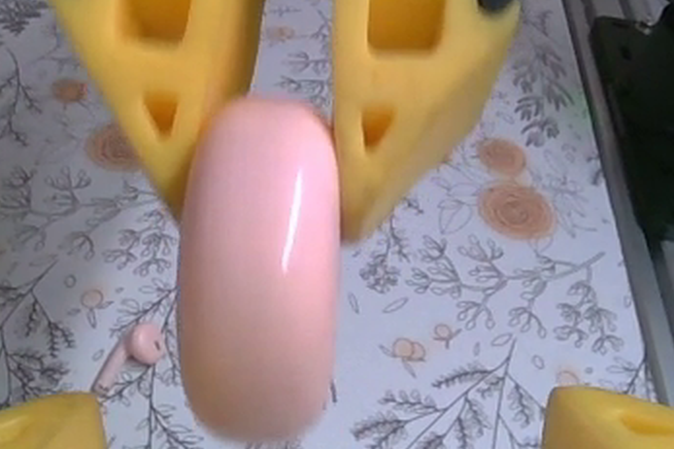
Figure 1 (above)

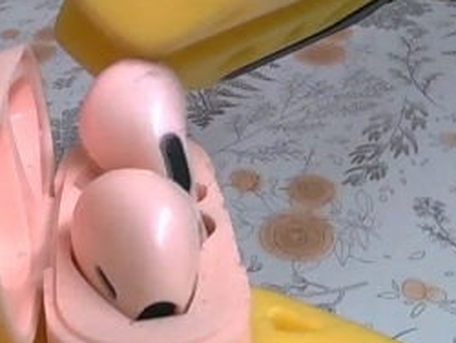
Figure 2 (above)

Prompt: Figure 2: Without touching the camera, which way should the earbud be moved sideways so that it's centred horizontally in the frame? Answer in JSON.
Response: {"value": "right"}

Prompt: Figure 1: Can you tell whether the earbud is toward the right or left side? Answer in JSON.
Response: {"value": "left"}

